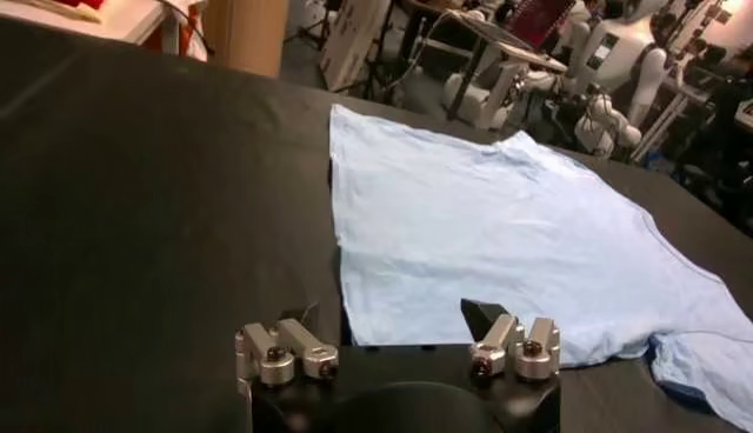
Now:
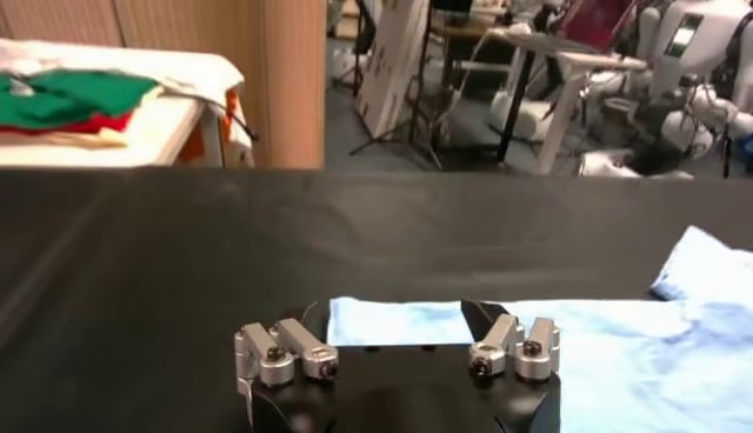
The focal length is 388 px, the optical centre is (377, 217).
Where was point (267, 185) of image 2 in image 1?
[215, 74]
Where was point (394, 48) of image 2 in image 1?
[363, 10]
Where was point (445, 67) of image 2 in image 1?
[404, 37]
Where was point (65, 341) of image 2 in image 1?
[62, 125]
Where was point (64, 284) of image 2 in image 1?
[57, 96]
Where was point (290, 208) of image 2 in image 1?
[230, 91]
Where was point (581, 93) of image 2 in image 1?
[517, 85]
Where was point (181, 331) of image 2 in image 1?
[143, 137]
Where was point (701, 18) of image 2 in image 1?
[617, 39]
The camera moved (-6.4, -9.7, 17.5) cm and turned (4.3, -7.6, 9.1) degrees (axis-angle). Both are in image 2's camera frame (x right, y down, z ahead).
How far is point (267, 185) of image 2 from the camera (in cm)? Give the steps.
In image 1: (215, 74)
Lens distortion: small
Without the rotation = (215, 74) rotated by (-4.3, 7.6, -9.1) degrees = (259, 133)
Parallax in y = 133 - 185 = -52 px
Pixels from centre = 133 - 217 = -84 px
Depth = (focal length × move down - pixels from centre × move ahead) / parallax = (388 × (-9.7) - (-84) × 17.5) / (-52) = (-3763.6 - (-1470)) / (-52) = -2293.6 / (-52) = 44.1 cm
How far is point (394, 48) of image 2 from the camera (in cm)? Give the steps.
In image 1: (363, 10)
Lens distortion: small
Without the rotation = (363, 10) rotated by (-4.3, 7.6, -9.1) degrees = (385, 47)
Parallax in x = 385 - 394 = -9 px, too small to triangulate
Depth ≈ 232.0 cm
